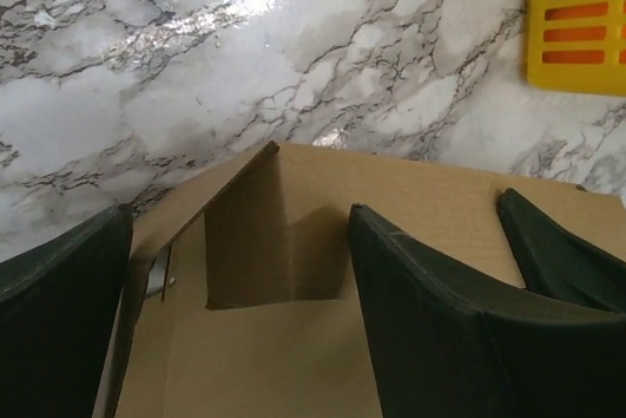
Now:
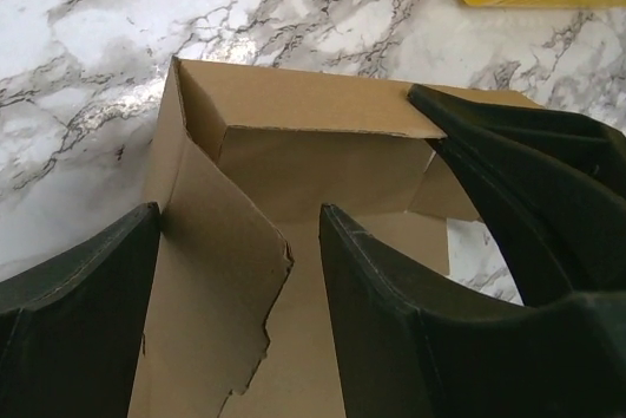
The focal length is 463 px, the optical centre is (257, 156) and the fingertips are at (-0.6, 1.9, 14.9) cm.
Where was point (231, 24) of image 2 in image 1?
[296, 104]
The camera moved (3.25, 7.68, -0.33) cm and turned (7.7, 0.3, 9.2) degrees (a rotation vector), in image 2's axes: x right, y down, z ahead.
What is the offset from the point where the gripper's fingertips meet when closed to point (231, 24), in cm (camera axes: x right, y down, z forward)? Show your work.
Same point in image 1: (296, 104)
Lens distortion: small
With the camera's turn undone = (296, 104) rotated by (-7.7, -0.3, -9.2) degrees = (290, 161)
Shift in y = 161 - 24 = 137 px
Pixels from centre = 161 - 156 = 5 px
Depth = (focal length · move down - pixels from centre · move ahead) / shift = (463 · 7.68 - 5 · (-0.33)) / 137 = (3555.84 - (-1.65)) / 137 = 3557.49 / 137 = 26.0 cm
Right of the camera = (x - centre x) · depth / focal length = (231 - 257) · 26.0 / 463 = -1.5 cm
Down from the camera = (y - centre y) · depth / focal length = (24 - 156) · 26.0 / 463 = -7.4 cm
From the fingertips = (right, down, depth) - fingertips = (-1.5, -7.4, 26.0) - (-0.6, 1.9, 14.9) = (-0.9, -9.3, 11.1) cm
Between the fingers? no
